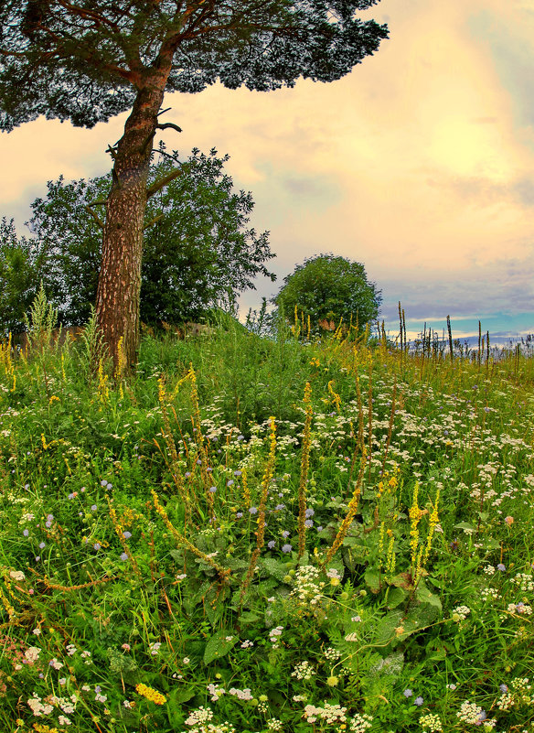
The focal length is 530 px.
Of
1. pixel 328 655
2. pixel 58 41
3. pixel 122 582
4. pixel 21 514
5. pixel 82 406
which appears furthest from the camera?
pixel 58 41

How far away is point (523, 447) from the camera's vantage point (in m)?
5.05

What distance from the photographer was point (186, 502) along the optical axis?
9.96 feet

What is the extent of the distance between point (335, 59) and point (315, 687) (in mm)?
12614

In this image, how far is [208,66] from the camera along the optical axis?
493 inches

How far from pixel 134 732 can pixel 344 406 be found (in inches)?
124

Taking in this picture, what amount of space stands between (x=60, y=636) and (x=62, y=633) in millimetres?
128

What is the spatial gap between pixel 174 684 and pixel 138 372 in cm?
577

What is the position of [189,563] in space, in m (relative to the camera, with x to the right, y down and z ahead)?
(-0.44, 1.12, 2.98)

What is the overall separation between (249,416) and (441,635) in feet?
8.34

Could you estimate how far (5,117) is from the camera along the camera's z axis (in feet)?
40.0

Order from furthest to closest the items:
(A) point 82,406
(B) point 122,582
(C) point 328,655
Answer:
(A) point 82,406
(B) point 122,582
(C) point 328,655

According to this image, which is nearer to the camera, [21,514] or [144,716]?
[144,716]

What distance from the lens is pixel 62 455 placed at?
4.48 m

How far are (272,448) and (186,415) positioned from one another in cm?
254

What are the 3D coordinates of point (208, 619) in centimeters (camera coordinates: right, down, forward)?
(-31, 134, 277)

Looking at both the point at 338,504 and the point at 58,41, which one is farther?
the point at 58,41

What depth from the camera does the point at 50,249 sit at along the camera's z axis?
15.4m

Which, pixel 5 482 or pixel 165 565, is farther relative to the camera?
pixel 5 482

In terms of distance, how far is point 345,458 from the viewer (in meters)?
4.13

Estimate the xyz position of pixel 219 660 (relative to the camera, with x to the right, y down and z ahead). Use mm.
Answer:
(-239, 1487, 2662)

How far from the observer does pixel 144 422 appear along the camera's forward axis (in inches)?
198

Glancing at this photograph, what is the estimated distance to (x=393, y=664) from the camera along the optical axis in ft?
8.02
